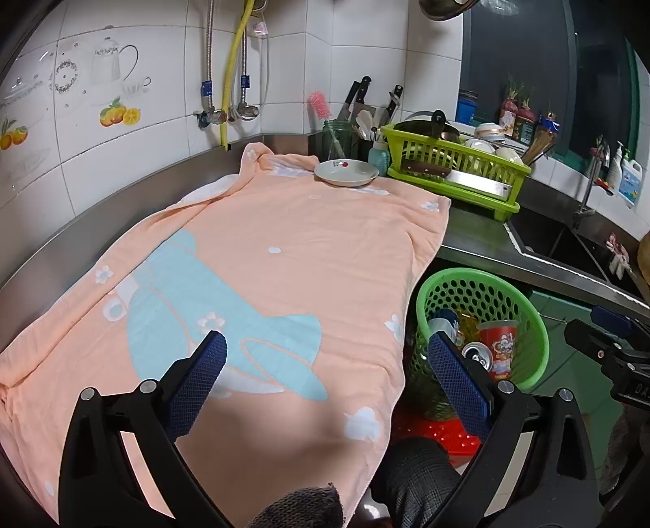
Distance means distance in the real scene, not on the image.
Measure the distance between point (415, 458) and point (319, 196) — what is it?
1.860 feet

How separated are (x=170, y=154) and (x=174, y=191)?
9.0 cm

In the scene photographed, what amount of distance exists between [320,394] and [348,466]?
0.08 m

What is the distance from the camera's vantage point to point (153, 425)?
4.6 cm

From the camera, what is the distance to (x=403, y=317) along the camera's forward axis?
0.33 meters

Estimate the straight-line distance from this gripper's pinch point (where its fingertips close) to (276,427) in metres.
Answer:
0.14

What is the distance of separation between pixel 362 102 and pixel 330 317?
831 millimetres

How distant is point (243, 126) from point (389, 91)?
52.8 cm

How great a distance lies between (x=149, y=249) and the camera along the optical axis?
1.263 ft

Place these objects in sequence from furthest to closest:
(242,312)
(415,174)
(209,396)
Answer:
(415,174) > (242,312) > (209,396)

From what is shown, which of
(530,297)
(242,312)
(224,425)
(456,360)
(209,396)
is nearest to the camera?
(456,360)

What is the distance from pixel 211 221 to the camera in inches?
18.92

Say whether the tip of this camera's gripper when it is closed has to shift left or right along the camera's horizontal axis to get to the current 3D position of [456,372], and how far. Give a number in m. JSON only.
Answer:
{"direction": "right", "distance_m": 0.050}

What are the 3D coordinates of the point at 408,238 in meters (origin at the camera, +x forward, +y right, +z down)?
(0.459, 0.155, -0.047)

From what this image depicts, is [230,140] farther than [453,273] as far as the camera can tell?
Yes

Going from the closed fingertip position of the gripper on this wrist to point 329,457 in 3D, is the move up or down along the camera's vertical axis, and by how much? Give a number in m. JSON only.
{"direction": "down", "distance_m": 0.133}

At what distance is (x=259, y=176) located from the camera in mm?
712

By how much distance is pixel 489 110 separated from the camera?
69.0cm

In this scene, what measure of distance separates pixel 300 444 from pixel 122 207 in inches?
19.72

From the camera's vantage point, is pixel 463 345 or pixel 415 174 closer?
pixel 463 345

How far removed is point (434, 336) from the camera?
0.10 meters

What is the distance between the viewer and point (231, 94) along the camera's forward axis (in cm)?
53.9

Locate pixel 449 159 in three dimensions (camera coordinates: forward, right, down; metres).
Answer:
(0.548, 0.311, -0.264)

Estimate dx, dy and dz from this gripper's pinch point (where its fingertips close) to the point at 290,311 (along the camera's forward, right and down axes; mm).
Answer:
(174, -45, 25)

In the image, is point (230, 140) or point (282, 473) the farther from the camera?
point (230, 140)

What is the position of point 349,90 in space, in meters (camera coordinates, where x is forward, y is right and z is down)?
(0.774, 0.084, -0.646)

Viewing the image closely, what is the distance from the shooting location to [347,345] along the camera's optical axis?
269mm
